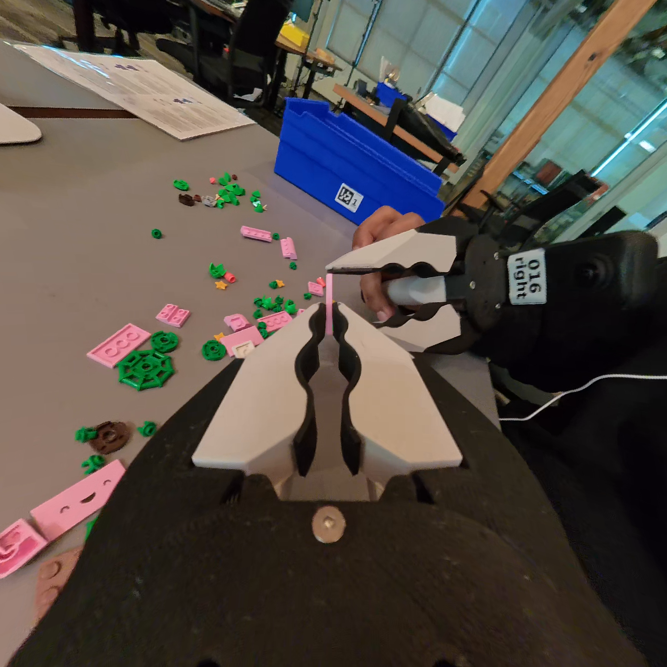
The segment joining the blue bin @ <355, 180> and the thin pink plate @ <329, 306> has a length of 38.0 centimeters.
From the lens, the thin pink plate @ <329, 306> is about 13.8 centimeters away.
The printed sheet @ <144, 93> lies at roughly 44.2 centimeters from the camera.
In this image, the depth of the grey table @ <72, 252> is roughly 20.6 centimeters.
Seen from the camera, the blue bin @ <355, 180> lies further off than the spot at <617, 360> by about 15.0 centimeters.
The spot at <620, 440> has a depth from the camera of 23.3 centimeters.
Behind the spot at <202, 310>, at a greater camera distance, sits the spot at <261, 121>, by 281.1 centimeters.
